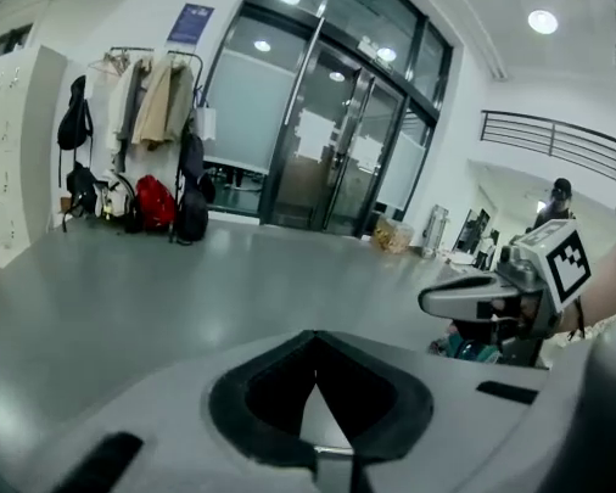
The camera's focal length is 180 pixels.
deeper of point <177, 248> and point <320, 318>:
point <177, 248>
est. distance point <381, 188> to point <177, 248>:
3.11 meters
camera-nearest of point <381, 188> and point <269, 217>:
point <269, 217>
